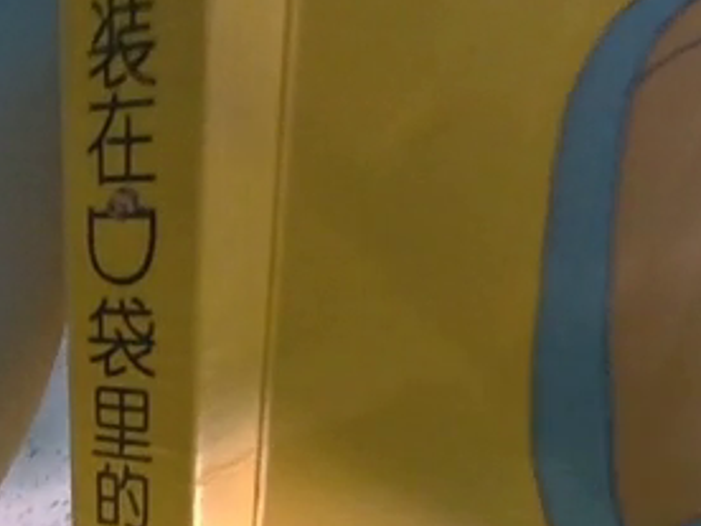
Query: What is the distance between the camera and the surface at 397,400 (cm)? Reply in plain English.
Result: The range from the camera to the surface at 397,400 is 10.9 cm.
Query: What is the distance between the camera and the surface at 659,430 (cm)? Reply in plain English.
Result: The range from the camera to the surface at 659,430 is 10.4 cm.
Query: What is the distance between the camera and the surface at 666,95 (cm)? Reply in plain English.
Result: The range from the camera to the surface at 666,95 is 9.7 cm.
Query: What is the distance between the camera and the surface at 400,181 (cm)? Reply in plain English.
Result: The range from the camera to the surface at 400,181 is 10.4 cm.
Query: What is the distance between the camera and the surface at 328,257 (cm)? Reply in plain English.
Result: The range from the camera to the surface at 328,257 is 10.7 cm.
